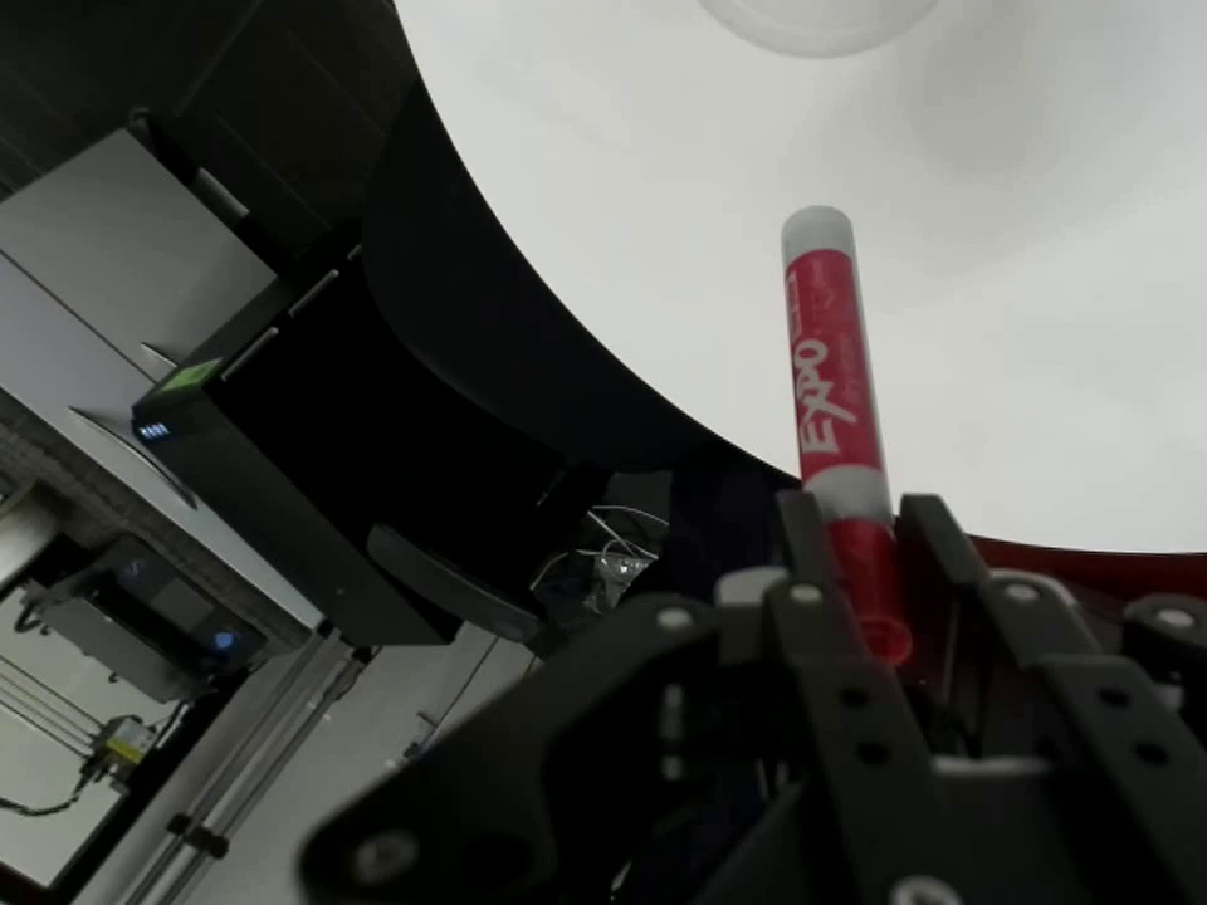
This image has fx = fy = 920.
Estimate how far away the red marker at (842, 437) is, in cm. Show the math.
Physical size ~ 1.6 cm
Endpoints: (799, 444), (877, 433)
Apparent size = sqrt((877 - 799)**2 + (444 - 433)**2) = 79 px
Distance from the camera = focal length * physical size / apparent size = 920 * 1.6 / 79 = 18.6 cm
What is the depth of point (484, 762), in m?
0.09
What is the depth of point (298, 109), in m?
1.37
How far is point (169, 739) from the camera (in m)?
1.48
